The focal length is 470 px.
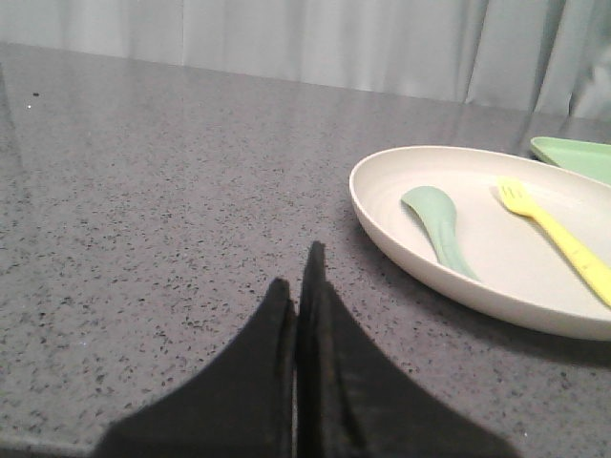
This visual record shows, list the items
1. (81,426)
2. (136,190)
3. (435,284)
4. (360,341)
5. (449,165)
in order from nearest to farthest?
1. (360,341)
2. (81,426)
3. (435,284)
4. (136,190)
5. (449,165)

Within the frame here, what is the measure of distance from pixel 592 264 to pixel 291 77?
55.5 centimetres

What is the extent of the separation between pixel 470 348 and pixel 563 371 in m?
0.042

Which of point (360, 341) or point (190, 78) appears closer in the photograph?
point (360, 341)

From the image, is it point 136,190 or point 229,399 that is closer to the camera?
point 229,399

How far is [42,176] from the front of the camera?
340 millimetres

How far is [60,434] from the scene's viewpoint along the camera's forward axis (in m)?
0.162

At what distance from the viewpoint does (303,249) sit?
290 mm

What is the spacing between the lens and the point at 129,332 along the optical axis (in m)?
0.210

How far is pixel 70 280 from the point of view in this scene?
238mm

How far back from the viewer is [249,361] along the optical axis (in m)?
0.080

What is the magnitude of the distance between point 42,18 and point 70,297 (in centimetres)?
65.7

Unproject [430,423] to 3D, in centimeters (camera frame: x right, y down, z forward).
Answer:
(1.7, 2.9, 6.3)

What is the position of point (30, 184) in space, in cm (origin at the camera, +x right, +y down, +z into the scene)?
(-19.1, -1.6, 32.6)

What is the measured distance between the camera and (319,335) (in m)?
0.094

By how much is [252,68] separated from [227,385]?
717mm

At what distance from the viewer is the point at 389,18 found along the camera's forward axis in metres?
0.705

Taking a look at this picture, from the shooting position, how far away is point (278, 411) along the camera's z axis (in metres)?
0.068

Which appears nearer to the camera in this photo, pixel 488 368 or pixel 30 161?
pixel 488 368

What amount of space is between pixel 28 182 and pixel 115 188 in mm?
58

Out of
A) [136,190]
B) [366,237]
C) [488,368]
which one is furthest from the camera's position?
[136,190]

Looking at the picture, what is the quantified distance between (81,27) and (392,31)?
1.554 feet

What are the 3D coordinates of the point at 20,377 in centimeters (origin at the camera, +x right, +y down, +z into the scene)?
(-11.0, 6.5, 18.2)
